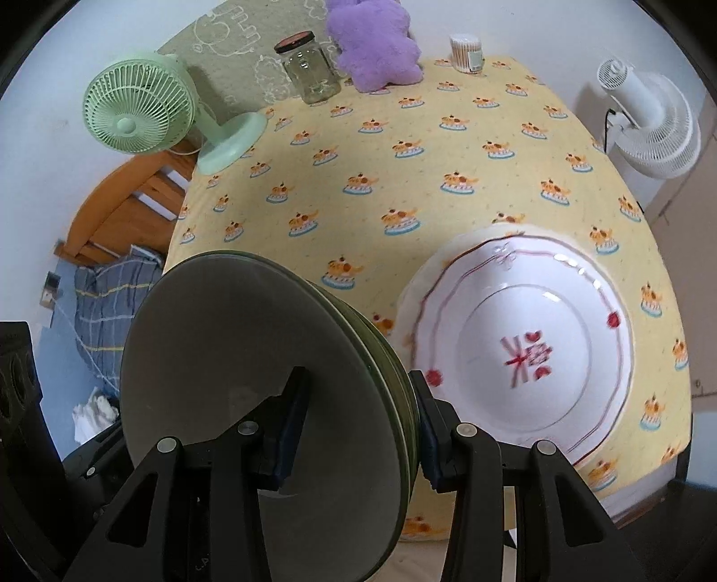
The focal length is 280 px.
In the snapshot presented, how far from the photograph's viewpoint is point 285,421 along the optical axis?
0.079 meters

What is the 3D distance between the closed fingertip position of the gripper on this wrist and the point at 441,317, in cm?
8.7

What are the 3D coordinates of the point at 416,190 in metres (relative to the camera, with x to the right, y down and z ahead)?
(0.064, -0.127, 0.277)

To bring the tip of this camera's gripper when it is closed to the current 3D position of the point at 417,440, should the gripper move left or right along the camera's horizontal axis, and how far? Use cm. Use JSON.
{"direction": "right", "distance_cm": 1.8}

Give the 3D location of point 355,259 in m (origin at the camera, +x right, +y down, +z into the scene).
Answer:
(-0.002, -0.048, 0.273)

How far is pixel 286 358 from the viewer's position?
4.57 inches

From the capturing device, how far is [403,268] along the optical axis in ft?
0.834

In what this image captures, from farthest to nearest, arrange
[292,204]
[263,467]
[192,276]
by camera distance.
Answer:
[292,204]
[192,276]
[263,467]

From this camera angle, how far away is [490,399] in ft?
0.583

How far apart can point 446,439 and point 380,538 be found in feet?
0.130

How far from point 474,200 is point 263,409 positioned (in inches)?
10.59

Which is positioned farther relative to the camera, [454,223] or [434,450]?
[454,223]

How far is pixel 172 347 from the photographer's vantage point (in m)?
0.105

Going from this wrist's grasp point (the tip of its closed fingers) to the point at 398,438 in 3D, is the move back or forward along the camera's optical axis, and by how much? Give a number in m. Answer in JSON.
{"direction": "back", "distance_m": 0.066}

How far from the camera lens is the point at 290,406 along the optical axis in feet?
0.281

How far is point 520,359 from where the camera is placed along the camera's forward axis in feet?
0.583

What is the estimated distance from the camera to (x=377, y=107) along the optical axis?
0.343m

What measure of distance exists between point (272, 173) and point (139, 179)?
1.713 feet

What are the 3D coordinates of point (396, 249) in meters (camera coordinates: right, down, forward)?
(0.038, -0.056, 0.262)

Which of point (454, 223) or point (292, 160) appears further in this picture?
point (292, 160)

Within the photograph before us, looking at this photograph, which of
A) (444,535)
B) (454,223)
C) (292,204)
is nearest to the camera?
(444,535)

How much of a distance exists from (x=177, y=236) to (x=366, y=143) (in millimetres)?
342

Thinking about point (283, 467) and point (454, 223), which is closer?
point (283, 467)

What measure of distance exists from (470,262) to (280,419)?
0.548 feet

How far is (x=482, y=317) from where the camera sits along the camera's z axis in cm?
19.5

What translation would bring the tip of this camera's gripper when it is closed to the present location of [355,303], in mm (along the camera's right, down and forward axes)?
(-3, -40, 129)

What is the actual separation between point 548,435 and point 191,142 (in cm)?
81.9
